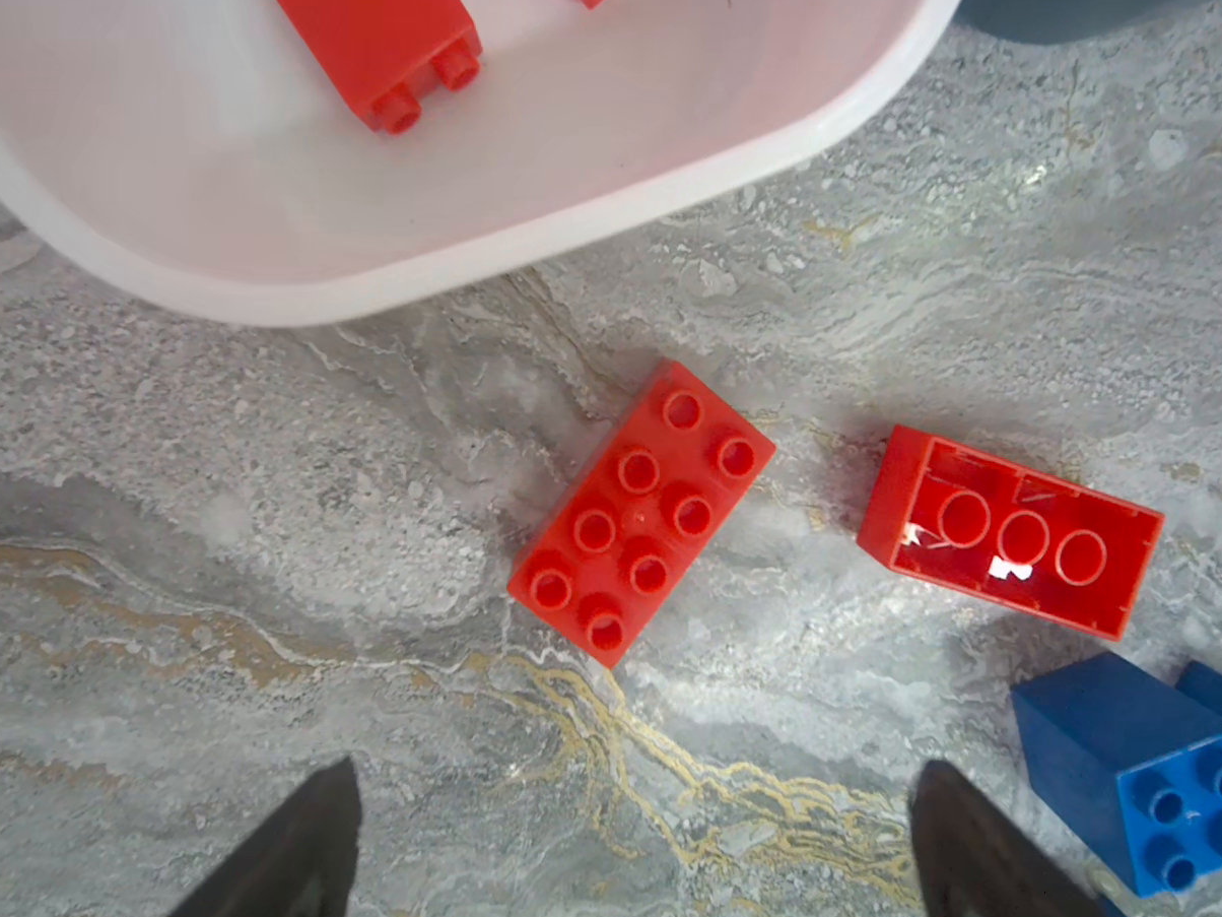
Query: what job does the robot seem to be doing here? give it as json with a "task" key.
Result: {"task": "sorting toy bricks by colour, with red ones going in the white container"}
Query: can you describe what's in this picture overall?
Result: it's a view down onto a grey marbled surface with toy bricks lying around and part of a white container at the top. some bricks are out on the surface and at least one is inside the container. two dark, blurry gripper fingers poke in at the bottom.
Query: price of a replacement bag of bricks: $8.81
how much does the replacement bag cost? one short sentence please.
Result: the replacement bag costs $8.81.
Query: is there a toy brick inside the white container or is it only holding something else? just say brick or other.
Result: brick
